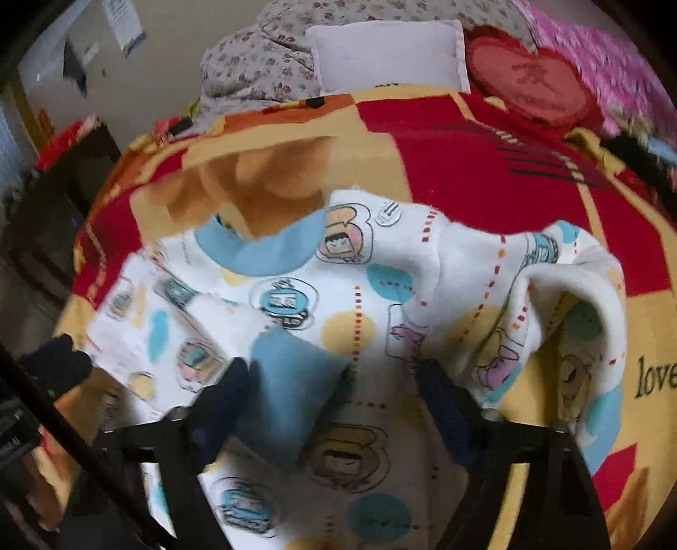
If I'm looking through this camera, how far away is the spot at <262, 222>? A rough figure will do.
Around 17cm

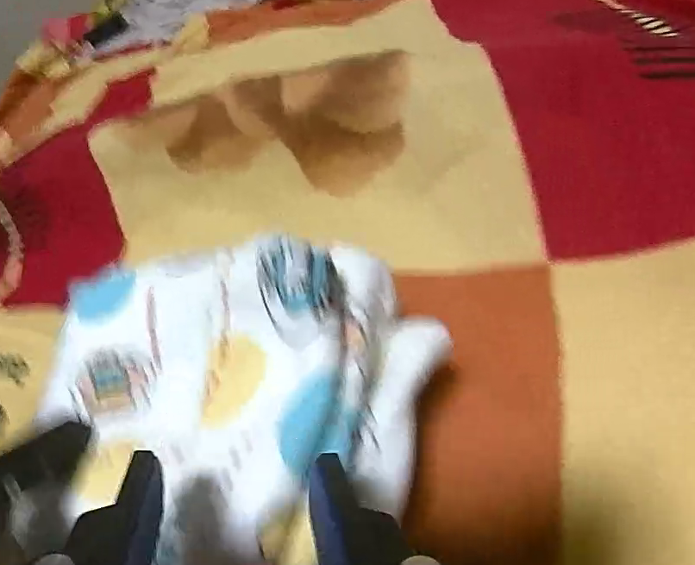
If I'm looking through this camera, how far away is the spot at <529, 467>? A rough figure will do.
Around 17cm

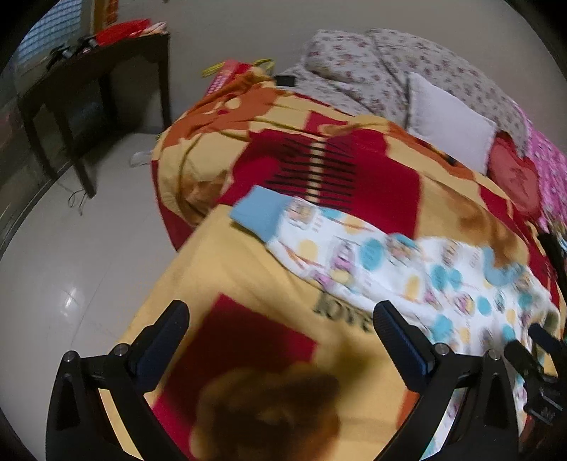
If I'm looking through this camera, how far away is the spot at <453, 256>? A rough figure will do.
Around 19cm

